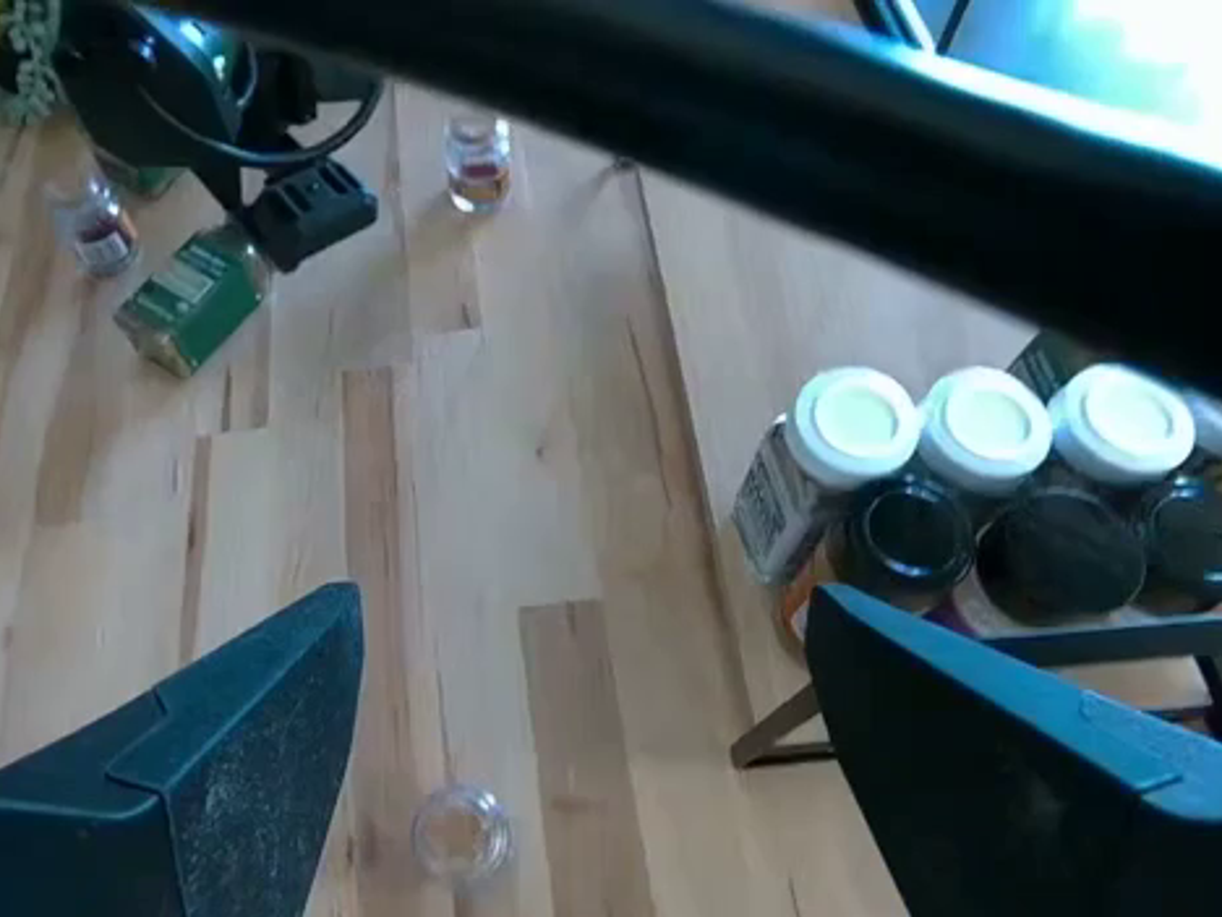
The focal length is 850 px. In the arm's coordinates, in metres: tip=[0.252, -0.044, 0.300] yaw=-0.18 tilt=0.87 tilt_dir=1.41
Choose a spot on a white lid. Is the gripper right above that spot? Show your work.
White lid: pixel (983, 445)
Where the gripper would land: (552, 853)
Offset right in the image ≈ 0.152 m
Offset up in the image ≈ 0.118 m
Image right, in the arm's axes = (cos(yaw), sin(yaw)) = (cos(-0.18), sin(-0.18)) = (0.984, -0.179)
Image up, in the arm's axes = (-sin(yaw), cos(yaw)) = (0.179, 0.984)
Move = offset right · image right + offset up · image up = 0.152 · (0.984, -0.179) + 0.118 · (0.179, 0.984) = (0.171, 0.089) m
New position = tip + move = (0.252, -0.044) + (0.171, 0.089) = (0.423, 0.045) m
Distance to move = √(0.171² + 0.089²) = 0.193 m
Lined up (within 0.02 m)? 0.193 ≥ 0.02, so no
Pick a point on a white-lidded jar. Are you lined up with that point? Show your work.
White-lidded jar: pixel (1124, 427)
Where the gripper would land: (552, 853)
Offset right in the image ≈ 0.204 m
Offset up in the image ≈ 0.125 m
Image right, in the arm's axes = (cos(yaw), sin(yaw)) = (cos(-0.18), sin(-0.18)) = (0.984, -0.179)
Image up, in the arm's axes = (-sin(yaw), cos(yaw)) = (0.179, 0.984)
Move = offset right · image right + offset up · image up = 0.204 · (0.984, -0.179) + 0.125 · (0.179, 0.984) = (0.223, 0.086) m
New position = tip + move = (0.252, -0.044) + (0.223, 0.086) = (0.475, 0.042) m
Distance to move = √(0.223² + 0.086²) = 0.239 m
Lined up (within 0.02 m)? 0.239 ≥ 0.02, so no
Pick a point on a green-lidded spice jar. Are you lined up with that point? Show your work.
Green-lidded spice jar: pixel (194, 301)
Where the gripper would land: (552, 853)
Offset right in the image ≈ -0.201 m
Offset up in the image ≈ 0.289 m
Image right, in the arm's axes = (cos(yaw), sin(yaw)) = (cos(-0.18), sin(-0.18)) = (0.984, -0.179)
Image up, in the arm's axes = (-sin(yaw), cos(yaw)) = (0.179, 0.984)
Move = offset right · image right + offset up · image up = -0.201 · (0.984, -0.179) + 0.289 · (0.179, 0.984) = (-0.146, 0.320) m
New position = tip + move = (0.252, -0.044) + (-0.146, 0.320) = (0.106, 0.276) m
Distance to move = √((-0.146)² + 0.320²) = 0.352 m
Lined up (within 0.02 m)? 0.352 ≥ 0.02, so no
